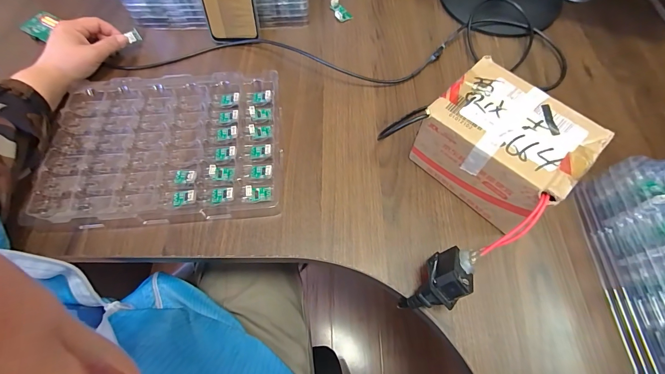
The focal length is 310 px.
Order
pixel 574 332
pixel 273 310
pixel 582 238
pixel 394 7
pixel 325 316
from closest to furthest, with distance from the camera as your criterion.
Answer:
pixel 574 332 < pixel 582 238 < pixel 273 310 < pixel 394 7 < pixel 325 316

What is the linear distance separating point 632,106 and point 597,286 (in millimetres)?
276

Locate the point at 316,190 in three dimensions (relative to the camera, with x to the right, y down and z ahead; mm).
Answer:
(-19, 4, 371)

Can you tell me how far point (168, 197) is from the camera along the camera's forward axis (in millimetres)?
355

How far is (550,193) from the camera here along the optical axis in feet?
0.871

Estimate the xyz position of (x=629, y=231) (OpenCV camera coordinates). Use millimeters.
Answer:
(300, 45, 311)

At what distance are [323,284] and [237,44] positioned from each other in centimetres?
78.1

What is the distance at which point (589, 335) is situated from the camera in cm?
30.4

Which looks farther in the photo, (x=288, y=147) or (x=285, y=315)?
(x=285, y=315)

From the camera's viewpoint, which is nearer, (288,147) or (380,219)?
(380,219)

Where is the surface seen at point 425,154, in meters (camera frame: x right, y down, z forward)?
(0.108, -0.038, 0.360)

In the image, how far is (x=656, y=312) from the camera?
285 millimetres

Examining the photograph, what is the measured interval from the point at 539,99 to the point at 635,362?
10.41 inches

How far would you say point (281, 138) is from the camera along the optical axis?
0.399 m

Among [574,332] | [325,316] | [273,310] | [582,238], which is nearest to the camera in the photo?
[574,332]

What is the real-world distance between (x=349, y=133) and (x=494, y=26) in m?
0.308

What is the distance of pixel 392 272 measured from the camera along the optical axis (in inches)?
12.97

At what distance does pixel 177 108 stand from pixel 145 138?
0.056m

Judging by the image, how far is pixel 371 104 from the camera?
0.437 metres

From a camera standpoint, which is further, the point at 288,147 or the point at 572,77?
the point at 572,77

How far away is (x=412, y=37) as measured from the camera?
492 millimetres

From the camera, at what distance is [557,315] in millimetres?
311

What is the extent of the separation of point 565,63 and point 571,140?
0.843 ft
